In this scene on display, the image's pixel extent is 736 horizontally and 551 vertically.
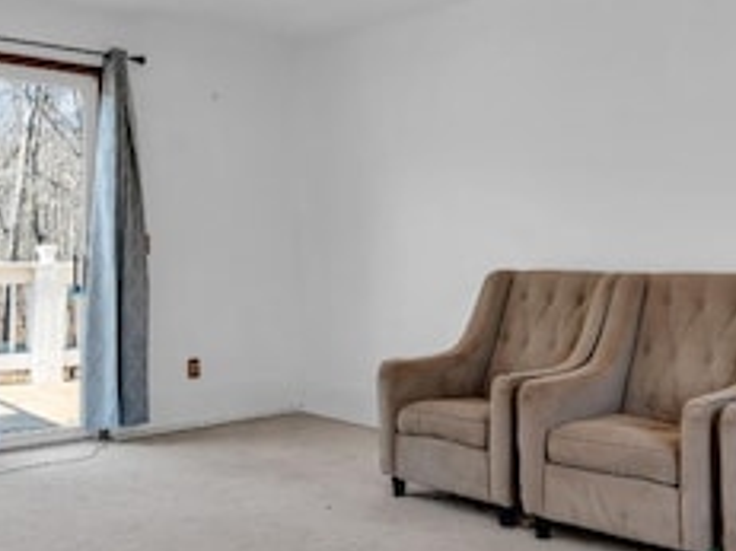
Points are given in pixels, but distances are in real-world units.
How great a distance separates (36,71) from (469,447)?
319 cm

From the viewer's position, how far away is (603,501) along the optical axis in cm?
325

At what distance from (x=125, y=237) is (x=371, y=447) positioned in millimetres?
1744

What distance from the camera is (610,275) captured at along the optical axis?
407 cm

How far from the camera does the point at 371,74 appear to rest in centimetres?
563

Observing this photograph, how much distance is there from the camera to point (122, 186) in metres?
5.37

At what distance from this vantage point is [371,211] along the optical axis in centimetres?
567

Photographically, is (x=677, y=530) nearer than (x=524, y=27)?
Yes

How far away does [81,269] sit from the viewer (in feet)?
18.9

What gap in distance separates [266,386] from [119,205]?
1477 mm

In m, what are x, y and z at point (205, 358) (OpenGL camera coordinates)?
(-0.92, -0.48, -5.87)

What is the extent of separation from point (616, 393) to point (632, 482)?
655 millimetres

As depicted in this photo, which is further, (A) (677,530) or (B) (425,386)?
(B) (425,386)

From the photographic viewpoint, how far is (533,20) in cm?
466

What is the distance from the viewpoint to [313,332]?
6131 mm

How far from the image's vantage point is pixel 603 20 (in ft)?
14.1

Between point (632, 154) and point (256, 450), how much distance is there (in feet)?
7.97

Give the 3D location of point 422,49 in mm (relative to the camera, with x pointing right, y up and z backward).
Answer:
(323, 1260, -5301)

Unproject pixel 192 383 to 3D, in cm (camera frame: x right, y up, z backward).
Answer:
(-99, -62, -582)

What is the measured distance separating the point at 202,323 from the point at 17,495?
172cm
